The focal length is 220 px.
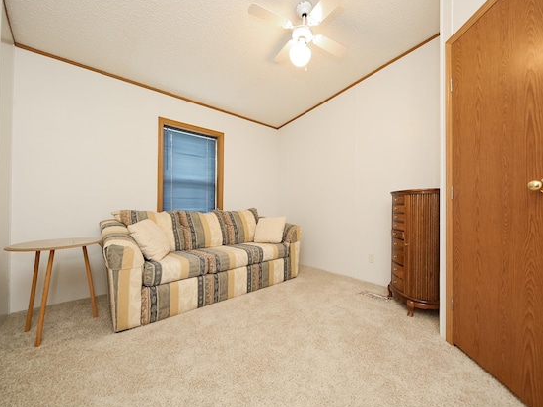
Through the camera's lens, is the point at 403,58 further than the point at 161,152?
No

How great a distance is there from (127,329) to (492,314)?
7.78 ft

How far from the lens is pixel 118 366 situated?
132 centimetres

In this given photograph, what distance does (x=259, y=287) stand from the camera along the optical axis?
256 centimetres

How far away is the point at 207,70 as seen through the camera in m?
2.59

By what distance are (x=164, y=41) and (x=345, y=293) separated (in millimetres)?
3091

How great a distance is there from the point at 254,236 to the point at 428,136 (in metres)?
2.34

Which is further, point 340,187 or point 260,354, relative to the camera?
point 340,187

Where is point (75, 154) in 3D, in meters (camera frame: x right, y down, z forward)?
(-2.06, -0.52, 2.45)

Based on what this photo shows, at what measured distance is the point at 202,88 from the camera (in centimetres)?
296

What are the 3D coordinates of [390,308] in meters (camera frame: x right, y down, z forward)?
(1.07, 0.95, 1.95)

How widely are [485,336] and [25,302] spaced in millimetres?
3598

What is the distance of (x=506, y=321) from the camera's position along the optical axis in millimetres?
1051

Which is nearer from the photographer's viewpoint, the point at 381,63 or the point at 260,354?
the point at 260,354

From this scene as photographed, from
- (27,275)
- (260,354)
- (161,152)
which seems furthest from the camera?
(161,152)

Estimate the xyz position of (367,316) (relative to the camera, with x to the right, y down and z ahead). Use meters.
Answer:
(0.80, 0.95, 1.82)

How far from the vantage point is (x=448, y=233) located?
1429 mm

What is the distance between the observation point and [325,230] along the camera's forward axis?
10.8 feet

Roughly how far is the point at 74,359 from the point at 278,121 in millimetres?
3828

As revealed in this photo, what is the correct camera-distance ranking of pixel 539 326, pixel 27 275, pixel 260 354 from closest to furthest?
pixel 539 326 < pixel 260 354 < pixel 27 275

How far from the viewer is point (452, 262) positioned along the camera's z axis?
1.41 m

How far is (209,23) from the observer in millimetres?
1941

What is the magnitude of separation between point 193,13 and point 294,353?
104 inches
